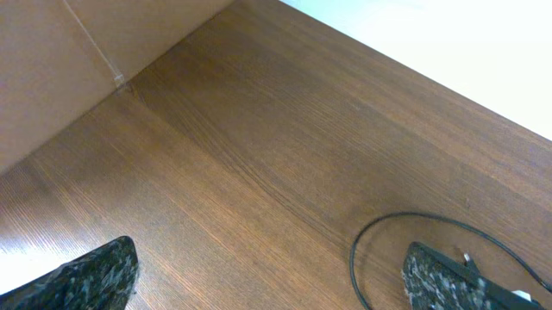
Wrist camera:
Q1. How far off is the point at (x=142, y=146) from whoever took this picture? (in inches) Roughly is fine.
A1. 20 inches

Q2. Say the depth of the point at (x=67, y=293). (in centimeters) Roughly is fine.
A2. 6 centimeters

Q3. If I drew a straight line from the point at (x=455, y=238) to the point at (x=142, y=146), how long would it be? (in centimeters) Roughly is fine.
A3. 56 centimeters

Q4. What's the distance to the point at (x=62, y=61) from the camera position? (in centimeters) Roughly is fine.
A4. 46 centimeters

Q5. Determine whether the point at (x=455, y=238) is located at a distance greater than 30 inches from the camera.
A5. no

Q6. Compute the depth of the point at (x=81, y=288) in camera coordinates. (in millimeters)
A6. 67 millimeters

